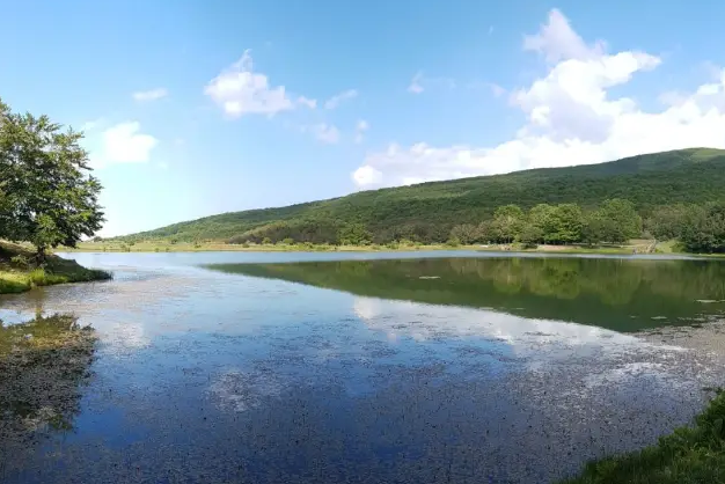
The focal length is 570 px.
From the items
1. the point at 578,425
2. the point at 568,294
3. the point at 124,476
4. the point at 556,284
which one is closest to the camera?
the point at 124,476

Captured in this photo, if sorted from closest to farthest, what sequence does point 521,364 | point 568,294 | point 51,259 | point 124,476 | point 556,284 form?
point 124,476 < point 521,364 < point 568,294 < point 556,284 < point 51,259

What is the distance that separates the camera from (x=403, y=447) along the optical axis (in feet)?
45.6

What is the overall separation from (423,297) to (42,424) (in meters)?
34.0

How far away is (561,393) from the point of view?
1813 cm

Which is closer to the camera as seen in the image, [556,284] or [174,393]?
[174,393]

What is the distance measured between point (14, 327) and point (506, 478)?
29.6m

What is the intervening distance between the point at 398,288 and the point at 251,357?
1195 inches

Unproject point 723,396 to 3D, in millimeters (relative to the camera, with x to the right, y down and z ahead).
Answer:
(9483, 4071, 13749)

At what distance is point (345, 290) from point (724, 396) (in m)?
40.9

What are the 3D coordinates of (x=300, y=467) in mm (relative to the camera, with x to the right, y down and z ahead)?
(-1375, 5151, 12919)

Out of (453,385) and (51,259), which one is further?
(51,259)

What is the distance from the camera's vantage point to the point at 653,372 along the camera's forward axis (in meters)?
20.4

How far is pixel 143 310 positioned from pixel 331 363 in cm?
2105

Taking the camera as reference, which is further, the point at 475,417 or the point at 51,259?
the point at 51,259

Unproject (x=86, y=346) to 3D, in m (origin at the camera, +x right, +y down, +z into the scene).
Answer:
(-12.50, 4.87, 27.33)

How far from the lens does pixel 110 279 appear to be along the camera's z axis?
216 feet

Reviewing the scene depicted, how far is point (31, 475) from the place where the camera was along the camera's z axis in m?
12.7

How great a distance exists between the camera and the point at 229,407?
1779 cm

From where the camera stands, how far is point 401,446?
13990 mm

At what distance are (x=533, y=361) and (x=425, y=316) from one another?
13.6 metres

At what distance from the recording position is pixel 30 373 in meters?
22.2

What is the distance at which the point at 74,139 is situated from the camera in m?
64.2
